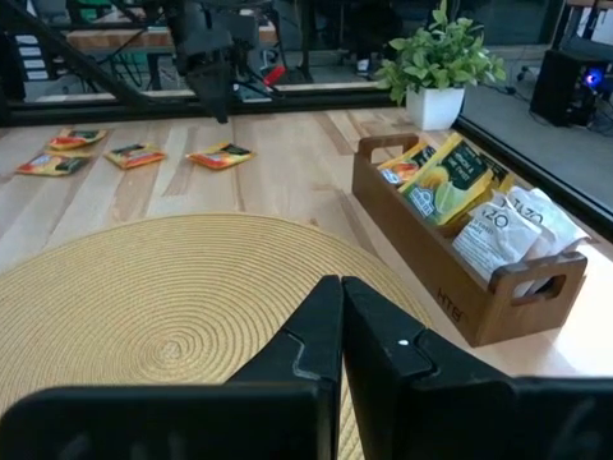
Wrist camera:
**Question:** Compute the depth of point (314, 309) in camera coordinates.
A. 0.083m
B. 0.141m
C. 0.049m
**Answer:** A. 0.083m

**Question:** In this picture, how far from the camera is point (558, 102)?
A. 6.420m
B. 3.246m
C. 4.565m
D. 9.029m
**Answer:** B. 3.246m

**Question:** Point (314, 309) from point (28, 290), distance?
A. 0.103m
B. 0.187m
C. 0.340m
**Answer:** C. 0.340m

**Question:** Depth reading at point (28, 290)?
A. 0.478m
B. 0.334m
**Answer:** B. 0.334m

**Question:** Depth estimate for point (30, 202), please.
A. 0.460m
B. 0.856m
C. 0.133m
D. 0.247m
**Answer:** A. 0.460m

